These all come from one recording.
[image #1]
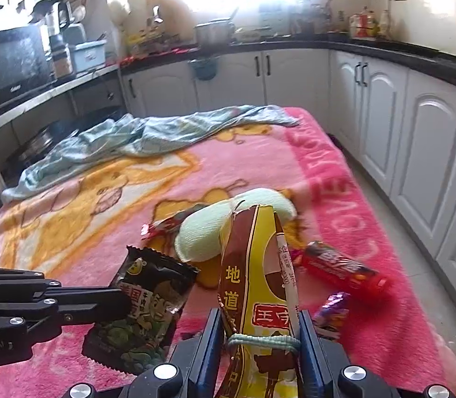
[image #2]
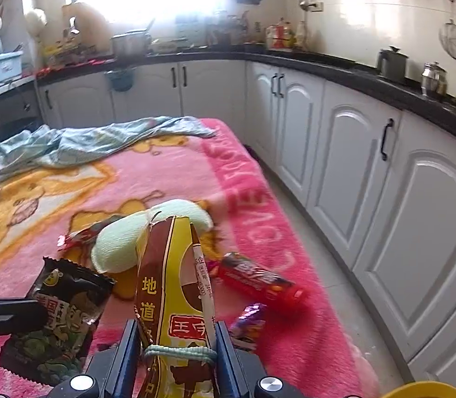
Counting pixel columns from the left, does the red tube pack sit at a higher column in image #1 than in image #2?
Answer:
yes
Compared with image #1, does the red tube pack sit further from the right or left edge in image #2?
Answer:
right
